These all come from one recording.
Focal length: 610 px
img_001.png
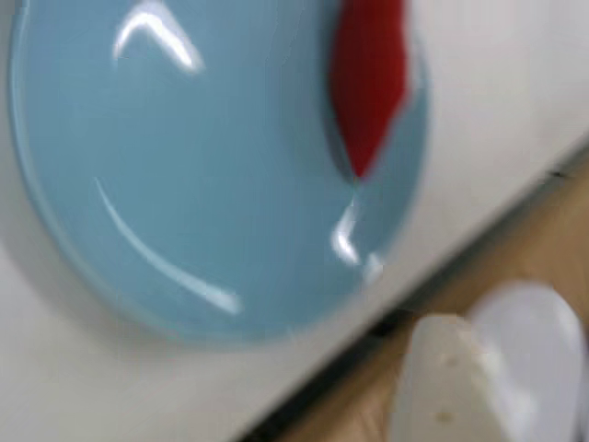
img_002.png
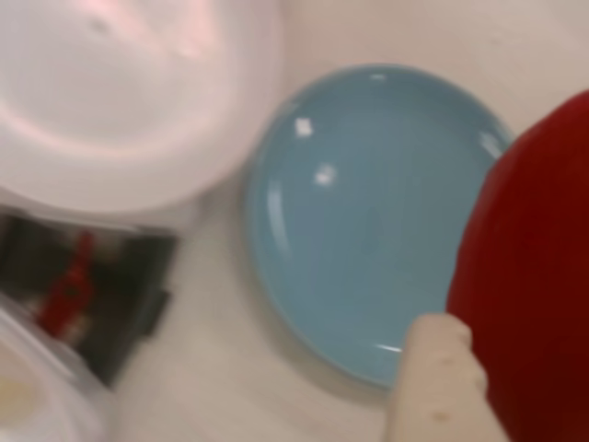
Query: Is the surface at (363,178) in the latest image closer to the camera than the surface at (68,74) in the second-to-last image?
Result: no
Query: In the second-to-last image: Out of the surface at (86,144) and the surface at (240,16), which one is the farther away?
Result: the surface at (240,16)
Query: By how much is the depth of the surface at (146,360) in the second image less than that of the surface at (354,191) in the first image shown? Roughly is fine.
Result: 5 cm
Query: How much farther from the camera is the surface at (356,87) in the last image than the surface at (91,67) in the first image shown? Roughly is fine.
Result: 9 cm
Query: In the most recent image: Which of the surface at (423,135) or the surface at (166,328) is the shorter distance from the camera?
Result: the surface at (166,328)
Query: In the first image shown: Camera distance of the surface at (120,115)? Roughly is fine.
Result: approx. 23 cm
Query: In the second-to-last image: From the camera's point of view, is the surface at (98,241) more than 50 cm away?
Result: no
